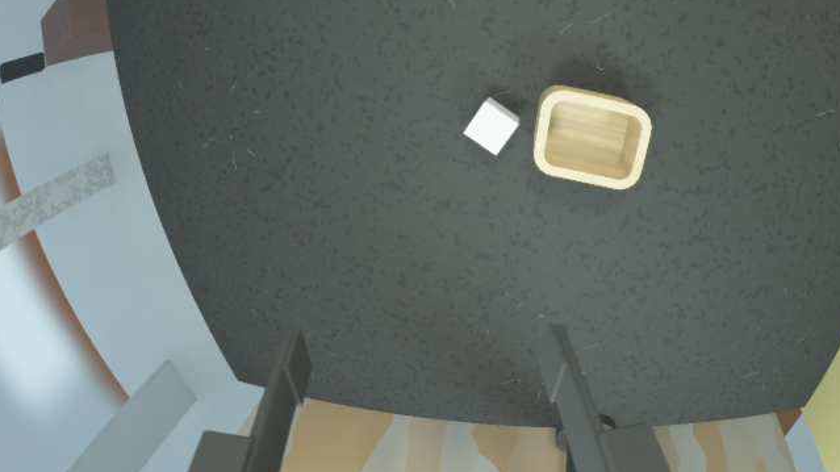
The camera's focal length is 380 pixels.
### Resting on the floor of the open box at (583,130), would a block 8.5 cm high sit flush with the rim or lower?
no

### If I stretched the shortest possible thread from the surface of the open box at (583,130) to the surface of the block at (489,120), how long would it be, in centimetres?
1.5

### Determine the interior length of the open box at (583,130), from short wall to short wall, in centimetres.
7.0

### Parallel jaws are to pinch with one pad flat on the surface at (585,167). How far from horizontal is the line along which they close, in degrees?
1

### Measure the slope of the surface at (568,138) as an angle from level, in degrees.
0

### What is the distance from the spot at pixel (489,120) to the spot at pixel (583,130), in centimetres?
8.1

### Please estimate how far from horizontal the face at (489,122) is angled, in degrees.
0

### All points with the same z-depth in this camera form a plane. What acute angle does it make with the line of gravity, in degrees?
58

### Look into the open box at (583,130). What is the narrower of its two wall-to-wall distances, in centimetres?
5.1

